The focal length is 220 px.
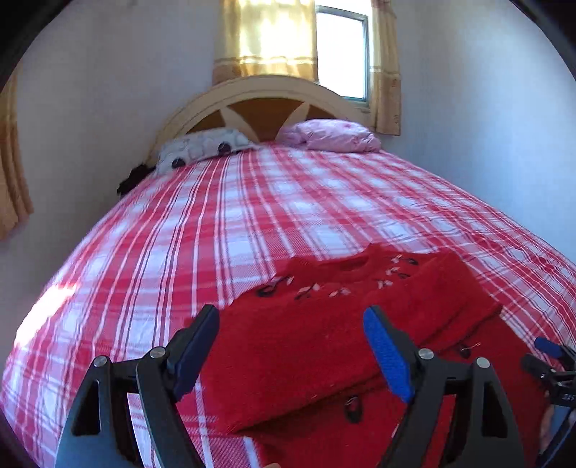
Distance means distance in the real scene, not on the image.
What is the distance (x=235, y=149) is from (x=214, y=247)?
0.961 meters

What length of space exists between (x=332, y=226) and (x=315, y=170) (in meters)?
0.460

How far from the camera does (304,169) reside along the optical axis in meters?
0.861

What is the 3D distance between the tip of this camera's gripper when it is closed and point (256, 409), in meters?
0.113

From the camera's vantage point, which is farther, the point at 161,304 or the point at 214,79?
the point at 214,79

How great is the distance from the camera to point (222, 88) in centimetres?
123.6

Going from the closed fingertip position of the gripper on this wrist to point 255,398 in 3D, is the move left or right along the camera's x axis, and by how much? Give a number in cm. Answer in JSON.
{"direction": "left", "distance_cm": 3.2}

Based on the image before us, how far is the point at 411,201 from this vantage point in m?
0.603

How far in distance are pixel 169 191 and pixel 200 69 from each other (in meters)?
1.244

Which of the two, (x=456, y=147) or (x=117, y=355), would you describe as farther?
(x=456, y=147)

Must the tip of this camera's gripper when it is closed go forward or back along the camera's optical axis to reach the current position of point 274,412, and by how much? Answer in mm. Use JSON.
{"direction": "forward", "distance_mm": 23}

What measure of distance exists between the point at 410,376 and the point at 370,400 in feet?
0.504

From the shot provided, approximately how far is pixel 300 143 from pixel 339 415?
131.9 centimetres

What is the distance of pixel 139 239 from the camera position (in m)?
0.432

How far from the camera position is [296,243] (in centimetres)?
40.3

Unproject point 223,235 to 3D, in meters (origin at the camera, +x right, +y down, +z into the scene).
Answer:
(-0.135, -0.026, 0.431)

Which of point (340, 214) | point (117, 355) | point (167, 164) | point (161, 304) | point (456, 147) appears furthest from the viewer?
point (456, 147)

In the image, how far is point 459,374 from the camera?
55mm

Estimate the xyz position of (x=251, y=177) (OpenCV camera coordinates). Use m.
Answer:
(-0.141, -0.257, 0.766)

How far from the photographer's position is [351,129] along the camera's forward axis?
49.89 inches

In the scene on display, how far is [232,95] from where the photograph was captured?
1282mm

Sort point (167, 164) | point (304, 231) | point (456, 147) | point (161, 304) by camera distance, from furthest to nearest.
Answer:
point (456, 147) > point (167, 164) > point (304, 231) > point (161, 304)

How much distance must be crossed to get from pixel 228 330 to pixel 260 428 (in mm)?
120

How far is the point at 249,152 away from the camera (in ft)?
3.825

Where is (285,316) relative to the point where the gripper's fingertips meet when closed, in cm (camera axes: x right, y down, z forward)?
(-0.5, 4.6, 12.7)

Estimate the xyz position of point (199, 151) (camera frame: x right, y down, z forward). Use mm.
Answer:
(-494, -526, 1053)

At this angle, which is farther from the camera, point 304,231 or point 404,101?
point 404,101
